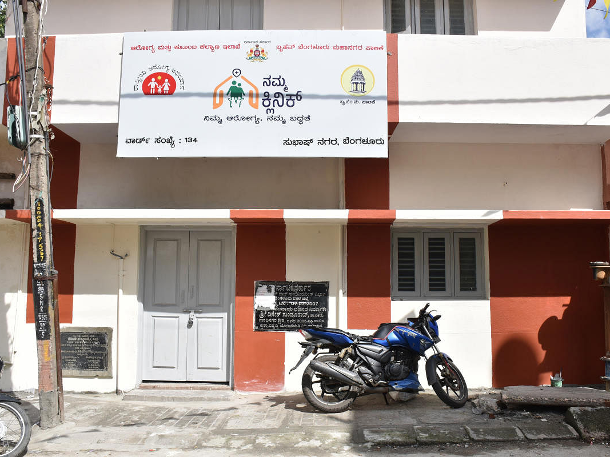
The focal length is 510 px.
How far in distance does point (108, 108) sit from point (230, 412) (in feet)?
14.4

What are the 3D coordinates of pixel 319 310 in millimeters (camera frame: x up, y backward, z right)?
(-1206, -7447, 220)

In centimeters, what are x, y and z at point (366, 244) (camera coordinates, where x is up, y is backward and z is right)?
(-23, -750, 91)

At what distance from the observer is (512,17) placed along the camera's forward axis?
25.5 feet

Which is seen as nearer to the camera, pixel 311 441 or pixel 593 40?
pixel 311 441

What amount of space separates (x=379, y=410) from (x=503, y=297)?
261 centimetres

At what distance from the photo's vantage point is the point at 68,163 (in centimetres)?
781

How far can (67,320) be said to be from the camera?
758 centimetres

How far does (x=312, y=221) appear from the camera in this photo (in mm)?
7257

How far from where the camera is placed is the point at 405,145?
7678 mm

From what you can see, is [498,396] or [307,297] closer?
[498,396]

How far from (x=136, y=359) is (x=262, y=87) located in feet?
14.2

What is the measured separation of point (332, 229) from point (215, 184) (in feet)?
6.37

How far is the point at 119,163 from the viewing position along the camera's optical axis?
7830mm

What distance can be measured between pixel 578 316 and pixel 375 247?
124 inches

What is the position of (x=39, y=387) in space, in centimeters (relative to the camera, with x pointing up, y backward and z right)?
(-180, -579, -302)

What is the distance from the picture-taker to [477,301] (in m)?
7.46

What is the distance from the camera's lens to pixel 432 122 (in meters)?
6.87

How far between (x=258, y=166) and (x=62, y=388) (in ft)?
13.1

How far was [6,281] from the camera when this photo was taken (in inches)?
298

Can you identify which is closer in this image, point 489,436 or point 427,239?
point 489,436
